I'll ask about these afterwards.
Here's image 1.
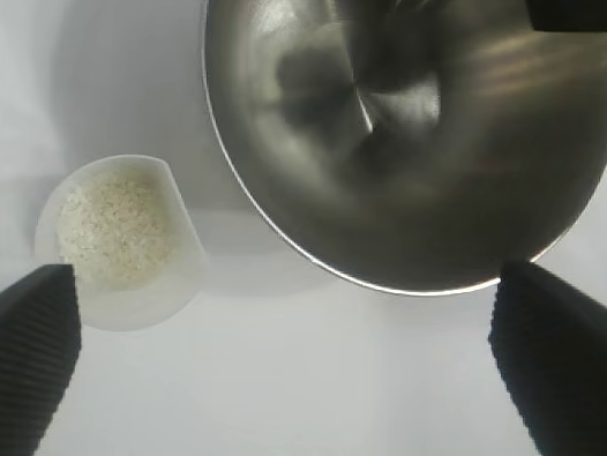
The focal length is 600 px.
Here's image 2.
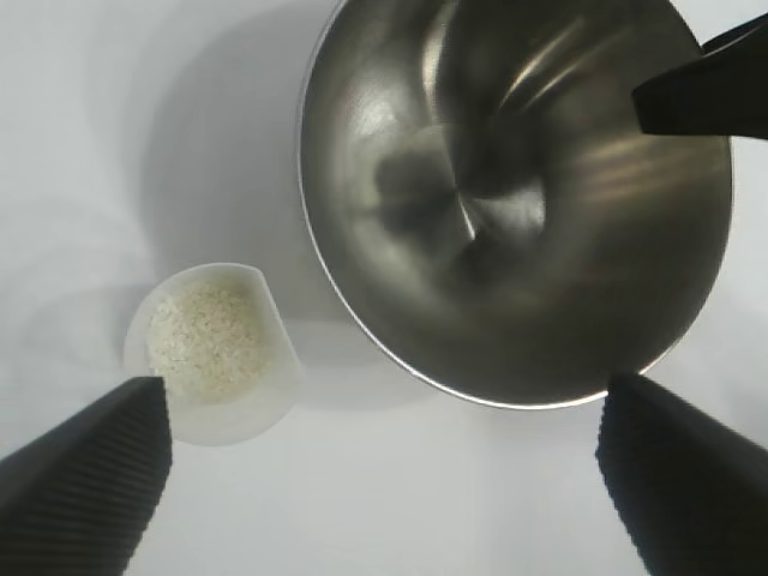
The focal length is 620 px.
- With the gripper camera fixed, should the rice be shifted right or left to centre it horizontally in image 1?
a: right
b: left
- a
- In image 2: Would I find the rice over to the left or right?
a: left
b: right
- a
